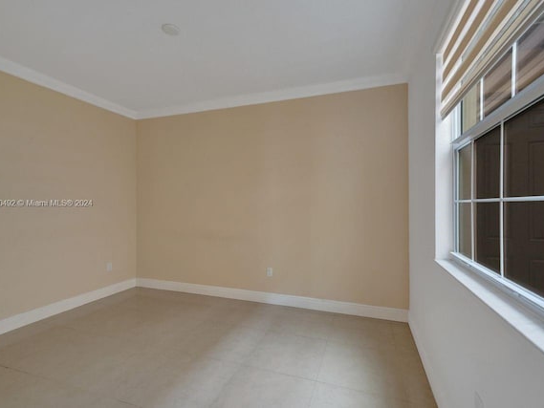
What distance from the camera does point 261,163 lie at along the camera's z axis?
3155 mm

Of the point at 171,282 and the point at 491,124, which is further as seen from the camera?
the point at 171,282

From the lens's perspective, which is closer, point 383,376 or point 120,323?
point 383,376

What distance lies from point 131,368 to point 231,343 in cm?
81

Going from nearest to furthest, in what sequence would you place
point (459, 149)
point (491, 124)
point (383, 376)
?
1. point (491, 124)
2. point (459, 149)
3. point (383, 376)

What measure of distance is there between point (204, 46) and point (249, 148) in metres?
1.27

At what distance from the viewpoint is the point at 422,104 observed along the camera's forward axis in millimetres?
1943

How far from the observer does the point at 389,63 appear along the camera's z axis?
239 cm

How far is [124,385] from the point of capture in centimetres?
176

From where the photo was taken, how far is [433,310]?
1660mm

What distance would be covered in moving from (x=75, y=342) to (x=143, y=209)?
2.00 m

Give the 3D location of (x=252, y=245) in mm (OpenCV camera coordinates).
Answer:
(-249, 551, 3221)

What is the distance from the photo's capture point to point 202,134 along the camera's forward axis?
349cm

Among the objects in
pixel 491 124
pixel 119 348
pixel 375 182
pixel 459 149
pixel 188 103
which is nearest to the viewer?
pixel 491 124

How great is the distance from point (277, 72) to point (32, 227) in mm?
3224

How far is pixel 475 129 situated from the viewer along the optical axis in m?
1.20

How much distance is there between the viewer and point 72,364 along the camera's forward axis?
6.56ft

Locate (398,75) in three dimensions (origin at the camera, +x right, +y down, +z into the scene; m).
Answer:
(1.38, -1.40, 2.54)

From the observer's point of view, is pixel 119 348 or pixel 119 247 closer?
pixel 119 348

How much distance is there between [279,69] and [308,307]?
2.77 meters

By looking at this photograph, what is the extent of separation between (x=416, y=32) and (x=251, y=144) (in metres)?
2.04

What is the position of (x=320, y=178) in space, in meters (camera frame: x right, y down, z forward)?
(0.60, -0.32, 2.88)

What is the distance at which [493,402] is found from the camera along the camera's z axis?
2.87 ft
